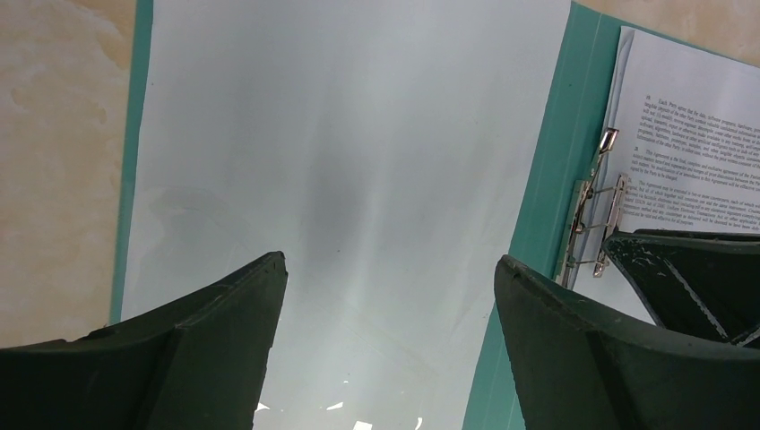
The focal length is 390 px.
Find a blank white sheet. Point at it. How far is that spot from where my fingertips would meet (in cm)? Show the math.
Where the fingertips would meet: pixel (386, 265), depth ≈ 14.9 cm
Blank white sheet: pixel (359, 134), depth ≈ 21.3 cm
Forward = object depth − fingertip depth = 21.3 − 14.9 = 6.4 cm
Right of the fingertips ≈ -1.5 cm
Down from the fingertips ≈ -6.3 cm
Straight-line distance = √(forward² + right² + down²) = √(6.4² + (-1.5)² + (-6.3)²) = 9.1 cm
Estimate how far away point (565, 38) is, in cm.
23.9
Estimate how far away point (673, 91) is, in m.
0.269
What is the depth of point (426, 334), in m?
0.245
